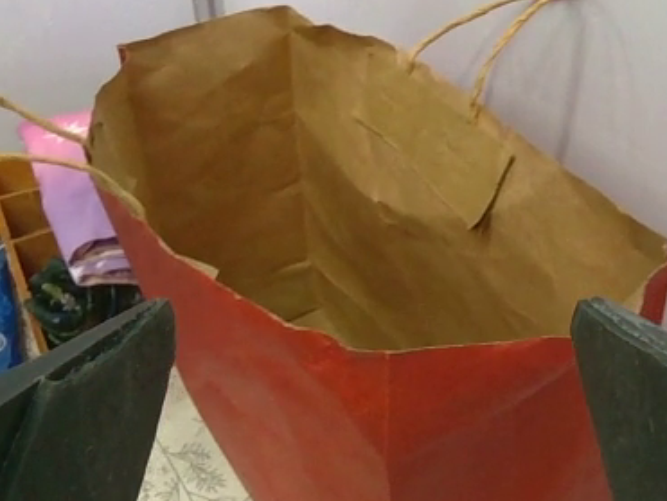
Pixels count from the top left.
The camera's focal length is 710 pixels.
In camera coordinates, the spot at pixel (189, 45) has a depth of 42.9 cm.
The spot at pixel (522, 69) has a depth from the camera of 39.6 cm.
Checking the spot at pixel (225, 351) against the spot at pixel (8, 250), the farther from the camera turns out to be the spot at pixel (8, 250).
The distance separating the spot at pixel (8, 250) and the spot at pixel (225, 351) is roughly 43.8 cm.
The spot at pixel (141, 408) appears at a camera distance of 13.2 cm.
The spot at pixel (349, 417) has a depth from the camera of 21.3 cm.
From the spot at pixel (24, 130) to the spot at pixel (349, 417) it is 60.8 cm.
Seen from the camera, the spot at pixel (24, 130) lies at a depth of 70.9 cm.
